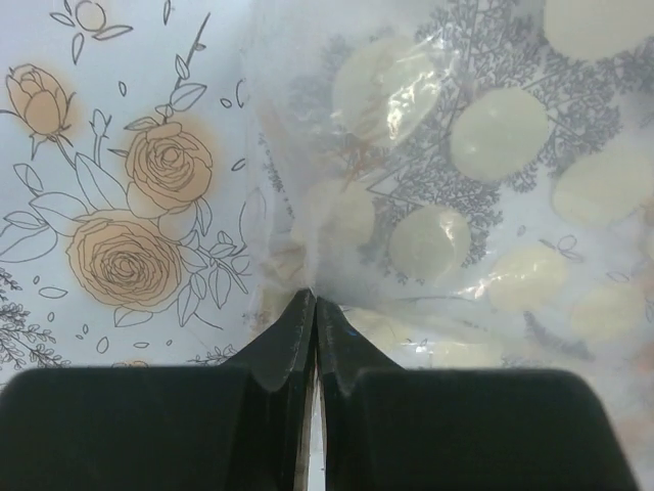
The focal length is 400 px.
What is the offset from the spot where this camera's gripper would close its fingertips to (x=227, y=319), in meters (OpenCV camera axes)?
(-0.034, 0.009, 0.005)

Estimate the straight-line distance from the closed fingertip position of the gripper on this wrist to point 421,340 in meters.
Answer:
0.049

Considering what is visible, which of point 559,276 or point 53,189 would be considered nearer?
point 53,189

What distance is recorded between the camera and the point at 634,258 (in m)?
0.149

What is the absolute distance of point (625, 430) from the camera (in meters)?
0.192

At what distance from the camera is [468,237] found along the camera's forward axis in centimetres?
14.3

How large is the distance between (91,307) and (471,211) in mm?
143

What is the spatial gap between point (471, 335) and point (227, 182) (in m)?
0.113

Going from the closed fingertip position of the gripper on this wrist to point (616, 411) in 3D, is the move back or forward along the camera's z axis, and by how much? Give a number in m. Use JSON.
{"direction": "forward", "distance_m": 0.037}

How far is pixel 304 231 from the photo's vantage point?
139mm

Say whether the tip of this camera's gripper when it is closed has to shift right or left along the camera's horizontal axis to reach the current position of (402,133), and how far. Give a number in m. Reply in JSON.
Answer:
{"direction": "right", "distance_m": 0.027}

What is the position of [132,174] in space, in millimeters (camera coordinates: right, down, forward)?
(-59, -24, 127)

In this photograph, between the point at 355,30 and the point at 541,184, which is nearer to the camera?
the point at 355,30

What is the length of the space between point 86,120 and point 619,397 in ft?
0.794

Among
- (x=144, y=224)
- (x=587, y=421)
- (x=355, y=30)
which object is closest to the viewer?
(x=587, y=421)

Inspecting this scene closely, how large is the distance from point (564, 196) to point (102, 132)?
0.502 feet

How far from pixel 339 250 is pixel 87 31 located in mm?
99

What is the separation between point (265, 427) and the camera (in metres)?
0.043

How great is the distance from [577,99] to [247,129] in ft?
0.337

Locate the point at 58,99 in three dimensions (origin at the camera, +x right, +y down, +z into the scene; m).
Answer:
(-0.076, -0.044, 0.116)

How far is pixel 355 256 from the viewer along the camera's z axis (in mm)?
144

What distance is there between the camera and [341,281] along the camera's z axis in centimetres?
14.8

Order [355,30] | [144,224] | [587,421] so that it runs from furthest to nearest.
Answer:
[144,224] > [355,30] > [587,421]

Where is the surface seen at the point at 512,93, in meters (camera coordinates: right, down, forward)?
(0.059, -0.047, 0.121)

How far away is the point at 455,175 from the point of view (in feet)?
0.433

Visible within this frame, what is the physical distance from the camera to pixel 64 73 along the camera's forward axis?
113 millimetres
